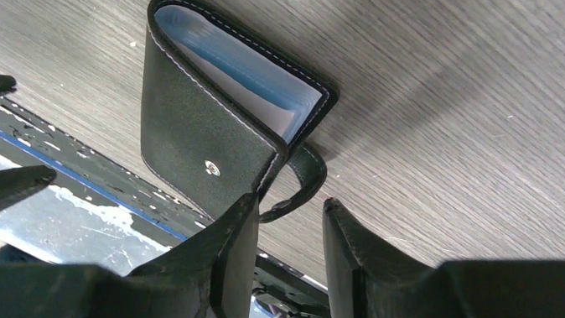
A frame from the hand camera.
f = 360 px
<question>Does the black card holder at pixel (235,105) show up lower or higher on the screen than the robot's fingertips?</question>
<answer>In the frame, the black card holder at pixel (235,105) appears higher than the robot's fingertips.</answer>
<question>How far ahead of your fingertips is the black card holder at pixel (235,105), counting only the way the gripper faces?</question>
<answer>Roughly 5 mm ahead of the tips.</answer>
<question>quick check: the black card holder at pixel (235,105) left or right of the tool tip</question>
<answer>Should be left.</answer>
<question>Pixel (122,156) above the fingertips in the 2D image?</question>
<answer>Yes.</answer>
